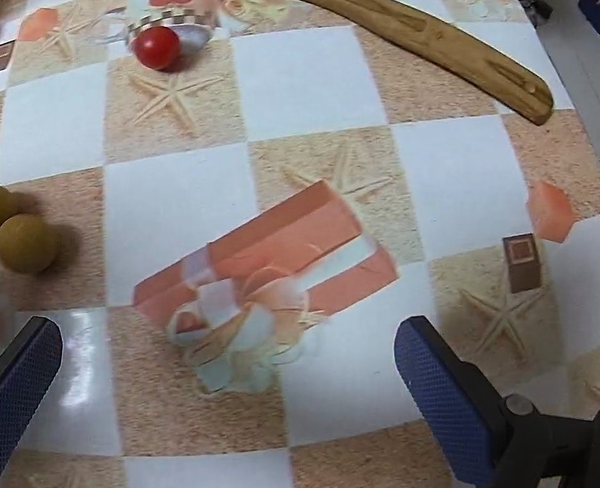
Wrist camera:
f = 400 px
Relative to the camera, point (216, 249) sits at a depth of 6.1 inches.
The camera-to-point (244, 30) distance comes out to 7.2 inches.
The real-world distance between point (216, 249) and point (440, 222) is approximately 3.8 inches.
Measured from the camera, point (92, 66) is 6.8 inches away.
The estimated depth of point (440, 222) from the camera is 6.5 inches.
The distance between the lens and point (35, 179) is 6.1 inches.
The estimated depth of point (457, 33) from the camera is 7.1 inches.
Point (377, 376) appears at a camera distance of 5.9 inches.
